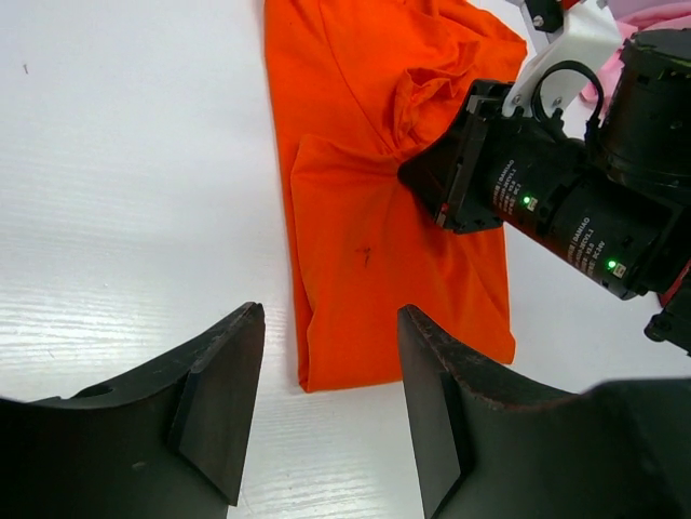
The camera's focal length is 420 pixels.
the orange cloth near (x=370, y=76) depth along approach from the gripper tips (mm): 286
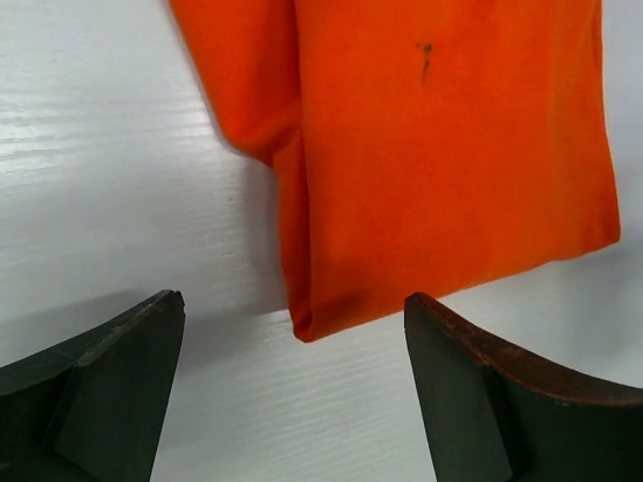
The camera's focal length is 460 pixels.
the orange cloth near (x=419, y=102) depth along approach from the gripper tips (mm): 70
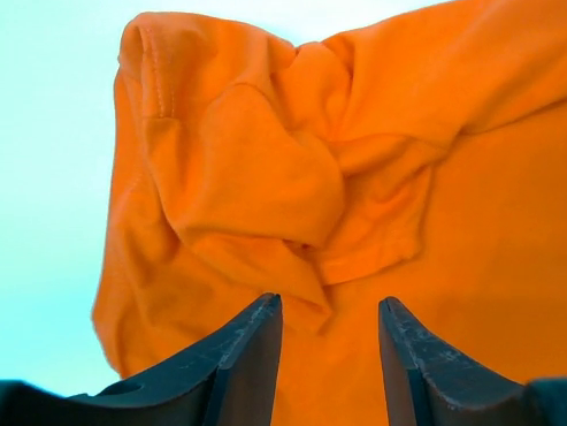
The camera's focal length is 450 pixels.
the orange cloth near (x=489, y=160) depth along approach from the gripper tips (mm): 130
